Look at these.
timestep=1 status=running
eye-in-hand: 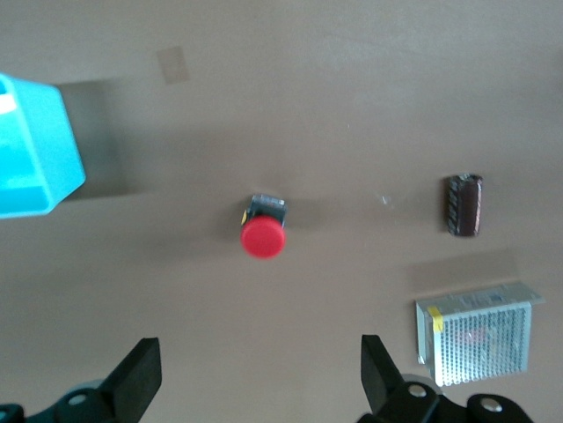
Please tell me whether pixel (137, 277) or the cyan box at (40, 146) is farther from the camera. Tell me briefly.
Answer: pixel (137, 277)
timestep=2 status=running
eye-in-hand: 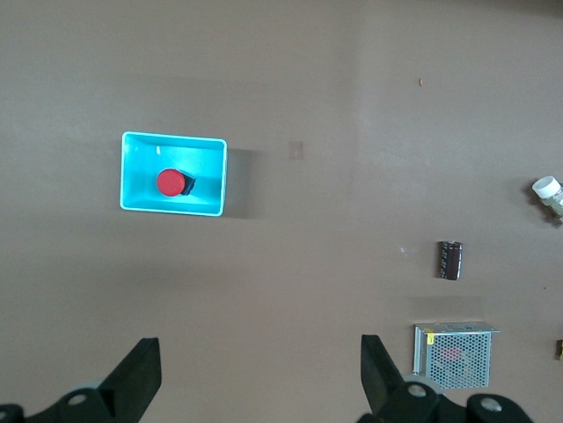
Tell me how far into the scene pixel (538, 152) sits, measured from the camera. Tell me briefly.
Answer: 57.0 centimeters, roughly.
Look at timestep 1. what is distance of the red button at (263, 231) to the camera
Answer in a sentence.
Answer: It's about 28.7 centimeters away.
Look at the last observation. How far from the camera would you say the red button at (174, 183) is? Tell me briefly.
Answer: 46.9 centimeters, roughly.
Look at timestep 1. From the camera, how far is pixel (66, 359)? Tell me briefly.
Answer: Approximately 41.5 centimeters.
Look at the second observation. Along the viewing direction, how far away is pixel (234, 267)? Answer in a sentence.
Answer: Pixel (234, 267) sits about 56.6 centimeters away.
